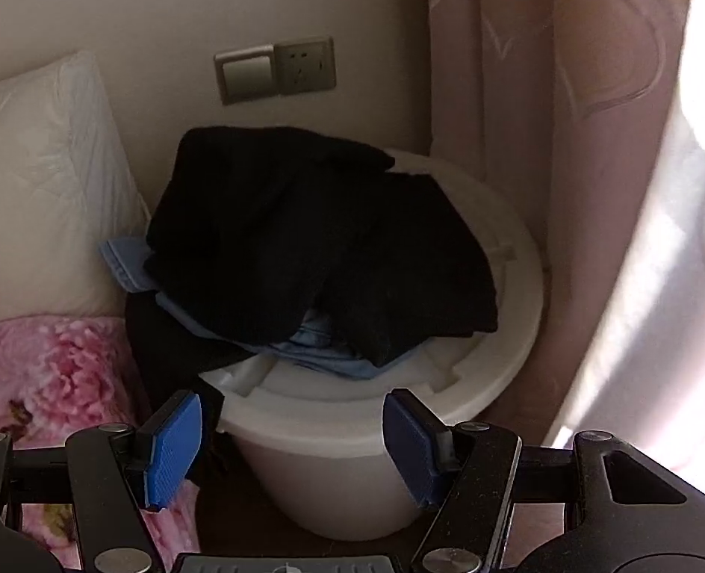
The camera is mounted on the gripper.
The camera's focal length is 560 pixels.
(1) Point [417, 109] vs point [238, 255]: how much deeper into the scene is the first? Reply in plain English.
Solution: Depth-wise, point [417, 109] exceeds point [238, 255] by 37.1 centimeters.
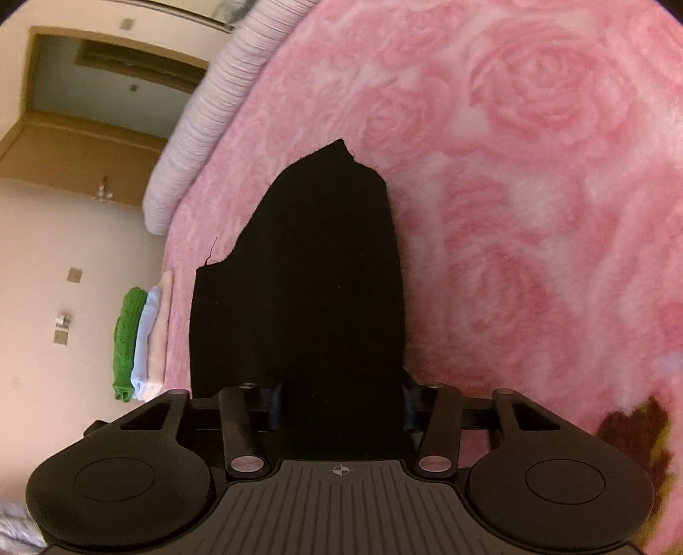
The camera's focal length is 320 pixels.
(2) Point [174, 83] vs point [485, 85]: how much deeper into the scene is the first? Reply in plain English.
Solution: Depth-wise, point [174, 83] exceeds point [485, 85] by 228.1 centimeters.
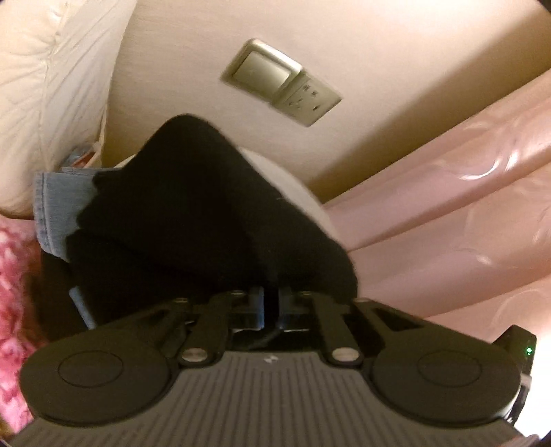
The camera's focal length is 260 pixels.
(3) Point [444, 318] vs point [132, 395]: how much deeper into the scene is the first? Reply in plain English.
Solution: Depth-wise, point [444, 318] exceeds point [132, 395] by 27.9 centimeters.
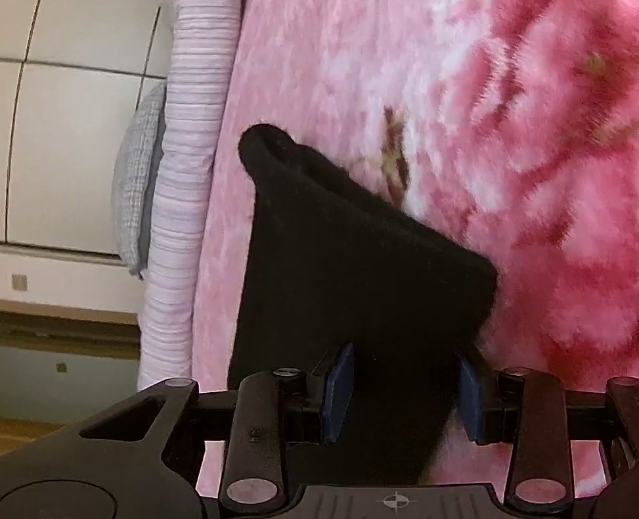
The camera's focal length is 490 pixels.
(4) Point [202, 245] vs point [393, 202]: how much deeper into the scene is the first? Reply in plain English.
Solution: Depth-wise, point [202, 245] exceeds point [393, 202] by 72.5 centimeters.
